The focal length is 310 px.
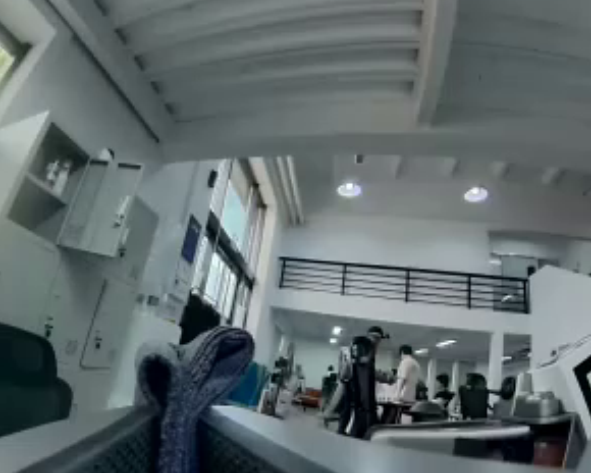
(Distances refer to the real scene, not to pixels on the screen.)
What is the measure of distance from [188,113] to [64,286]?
1.88m

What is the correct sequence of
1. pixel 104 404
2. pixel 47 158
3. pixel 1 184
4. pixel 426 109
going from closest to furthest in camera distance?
pixel 1 184 → pixel 47 158 → pixel 104 404 → pixel 426 109

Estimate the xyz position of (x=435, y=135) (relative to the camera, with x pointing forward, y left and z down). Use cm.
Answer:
(214.2, -95.6, -66.0)

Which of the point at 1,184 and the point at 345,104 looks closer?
the point at 1,184

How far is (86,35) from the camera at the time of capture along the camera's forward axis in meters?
1.41

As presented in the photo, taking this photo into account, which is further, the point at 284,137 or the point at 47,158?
the point at 284,137

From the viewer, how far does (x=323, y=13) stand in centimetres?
165.4

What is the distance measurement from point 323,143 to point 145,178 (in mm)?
1381

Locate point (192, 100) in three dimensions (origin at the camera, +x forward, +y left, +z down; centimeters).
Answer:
(229.0, 75.3, -110.1)

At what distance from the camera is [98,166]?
3.690ft

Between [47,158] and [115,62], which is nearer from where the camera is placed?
[47,158]

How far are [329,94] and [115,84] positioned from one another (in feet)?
5.01

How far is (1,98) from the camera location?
107.1 centimetres

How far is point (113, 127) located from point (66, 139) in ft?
3.18

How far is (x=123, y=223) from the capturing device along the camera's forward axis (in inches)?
41.51

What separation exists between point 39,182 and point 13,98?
642mm

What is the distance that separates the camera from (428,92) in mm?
1884

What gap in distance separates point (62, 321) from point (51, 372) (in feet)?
0.99

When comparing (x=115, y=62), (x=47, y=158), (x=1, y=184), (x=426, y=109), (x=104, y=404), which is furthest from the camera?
(x=426, y=109)

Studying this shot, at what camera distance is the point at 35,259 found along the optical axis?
838mm

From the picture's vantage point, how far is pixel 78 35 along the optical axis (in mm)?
1396

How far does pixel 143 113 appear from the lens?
204.6 cm

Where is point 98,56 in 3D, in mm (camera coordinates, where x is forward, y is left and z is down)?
(1562, 1149, -1211)
